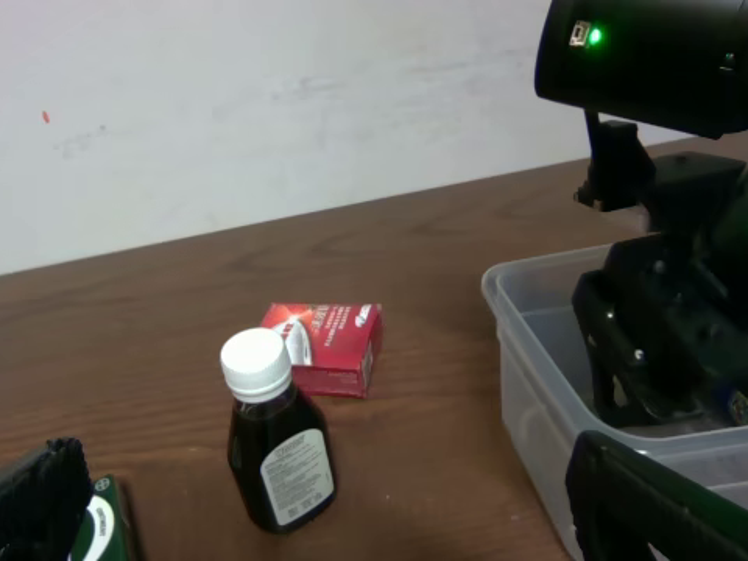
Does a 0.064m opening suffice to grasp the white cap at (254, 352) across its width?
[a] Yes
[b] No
a
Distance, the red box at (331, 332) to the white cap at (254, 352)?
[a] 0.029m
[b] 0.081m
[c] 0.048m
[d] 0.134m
d
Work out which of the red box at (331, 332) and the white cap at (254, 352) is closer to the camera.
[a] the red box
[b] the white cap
b
